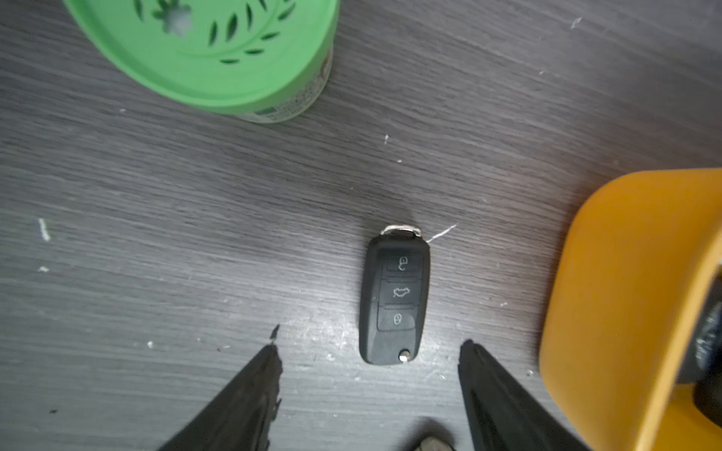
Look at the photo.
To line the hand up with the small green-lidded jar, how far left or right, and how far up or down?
Left by 1.4 in and up by 3.7 in

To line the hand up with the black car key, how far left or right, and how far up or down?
Right by 0.5 in and up by 0.1 in

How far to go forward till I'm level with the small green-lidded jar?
0.6 in

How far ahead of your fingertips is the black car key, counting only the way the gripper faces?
1.3 in

